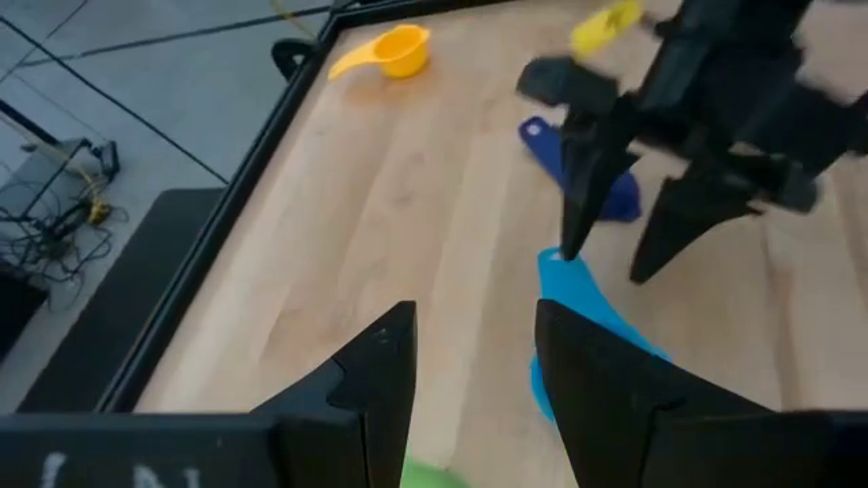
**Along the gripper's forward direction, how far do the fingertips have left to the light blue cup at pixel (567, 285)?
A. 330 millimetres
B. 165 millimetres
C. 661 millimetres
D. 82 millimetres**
B

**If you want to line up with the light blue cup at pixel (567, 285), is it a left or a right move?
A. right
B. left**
A

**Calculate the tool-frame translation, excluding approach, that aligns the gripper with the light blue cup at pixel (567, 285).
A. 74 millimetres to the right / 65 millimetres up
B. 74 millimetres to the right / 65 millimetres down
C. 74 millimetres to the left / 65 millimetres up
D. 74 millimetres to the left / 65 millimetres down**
B

